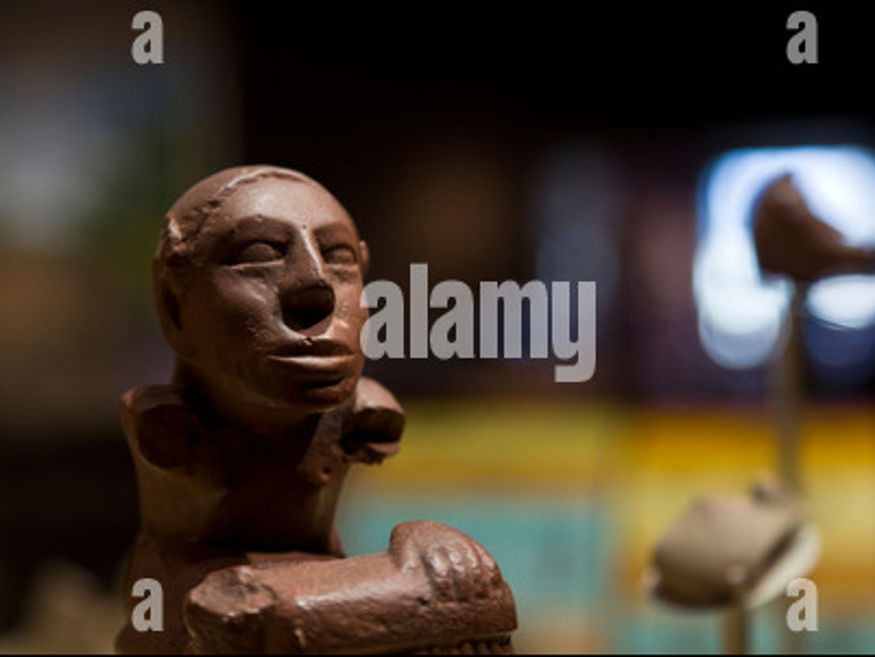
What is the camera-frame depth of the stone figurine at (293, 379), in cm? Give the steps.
Opposite edges: (295, 171), (295, 655)
True size parallel to the image plane ≈ 12.1 cm
Apparent size = 655 - 171 = 484 px
Focal length ≈ 1440 px
Distance from the camera = focal length · true size / apparent size = 1440 · 12.1 / 484 = 36.0 cm
